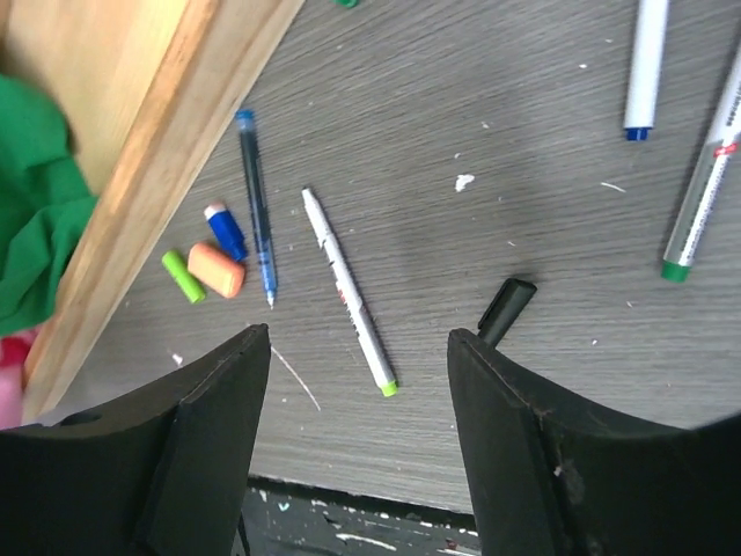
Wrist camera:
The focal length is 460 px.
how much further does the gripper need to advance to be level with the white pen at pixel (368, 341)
About 6.1 cm.
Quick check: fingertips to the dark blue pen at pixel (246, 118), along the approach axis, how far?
Still 16.5 cm.
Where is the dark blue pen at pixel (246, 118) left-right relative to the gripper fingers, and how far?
6.8 cm to the left, roughly.
